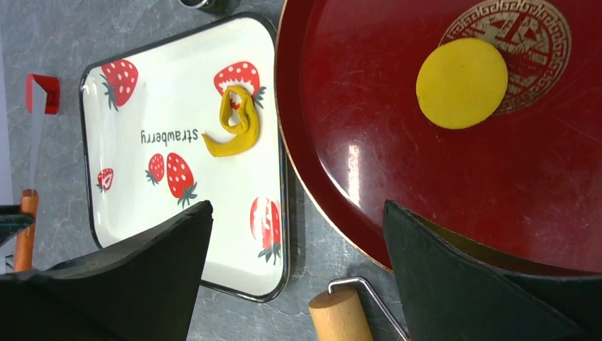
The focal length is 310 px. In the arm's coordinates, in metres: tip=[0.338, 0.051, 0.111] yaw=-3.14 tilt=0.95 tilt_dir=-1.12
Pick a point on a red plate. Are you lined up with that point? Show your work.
Red plate: pixel (397, 163)
Spot straight below the gripper: (367, 186)
Offset right in the image ≈ 0.023 m
Offset up in the image ≈ 0.018 m
Image right, in the arm's axes = (cos(yaw), sin(yaw)) = (cos(-3.14), sin(-3.14)) = (-1.000, -0.002)
Image up, in the arm's axes = (-sin(yaw), cos(yaw)) = (0.002, -1.000)
Move = offset right × image right + offset up × image up = 0.023 × (-1.000, -0.002) + 0.018 × (0.002, -1.000) = (-0.023, -0.018) m
Goal = tip + move = (0.338, 0.051) + (-0.023, -0.018) = (0.315, 0.033) m
Length of the move = √((-0.023)² + (-0.018)²) = 0.029 m
Lined up (within 0.02 m)? 0.029 ≥ 0.02, so no
